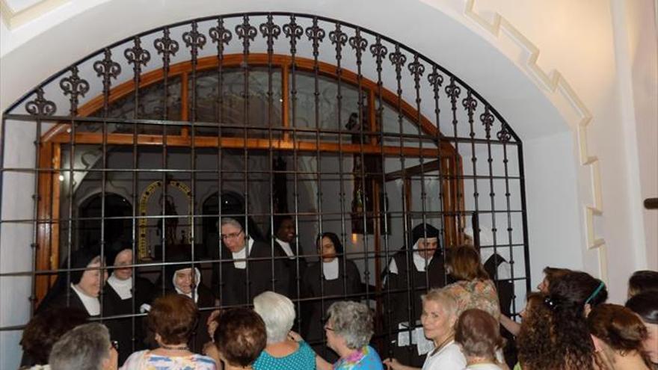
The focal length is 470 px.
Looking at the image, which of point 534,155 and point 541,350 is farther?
point 534,155

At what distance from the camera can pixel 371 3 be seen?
8.64ft

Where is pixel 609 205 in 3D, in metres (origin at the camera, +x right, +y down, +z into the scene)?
(1.87, 0.13, 3.15)

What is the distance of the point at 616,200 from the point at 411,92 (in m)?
1.58

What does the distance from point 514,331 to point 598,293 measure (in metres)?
0.80

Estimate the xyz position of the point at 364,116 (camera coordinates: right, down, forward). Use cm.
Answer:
(26, -51, 352)

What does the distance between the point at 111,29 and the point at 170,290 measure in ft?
4.71

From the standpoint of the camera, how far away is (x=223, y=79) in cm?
319

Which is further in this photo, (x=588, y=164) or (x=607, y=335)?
(x=588, y=164)

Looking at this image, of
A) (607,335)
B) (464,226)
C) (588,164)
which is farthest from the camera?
(464,226)

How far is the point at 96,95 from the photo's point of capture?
9.37 feet

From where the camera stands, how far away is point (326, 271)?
10.7ft

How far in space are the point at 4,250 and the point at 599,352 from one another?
8.79 feet

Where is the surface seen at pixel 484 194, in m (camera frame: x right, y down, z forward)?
(1.21, 0.08, 3.69)

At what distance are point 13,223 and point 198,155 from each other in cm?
277

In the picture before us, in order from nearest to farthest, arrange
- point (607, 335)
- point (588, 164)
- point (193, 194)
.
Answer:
point (607, 335) → point (193, 194) → point (588, 164)

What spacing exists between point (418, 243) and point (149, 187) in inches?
96.2

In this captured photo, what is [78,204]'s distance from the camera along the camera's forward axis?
139 inches

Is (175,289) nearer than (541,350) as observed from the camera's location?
No

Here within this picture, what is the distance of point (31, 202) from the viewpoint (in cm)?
262

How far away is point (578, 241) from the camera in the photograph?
3102 mm

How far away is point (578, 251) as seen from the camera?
3.10 metres

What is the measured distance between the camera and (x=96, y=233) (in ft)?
11.9
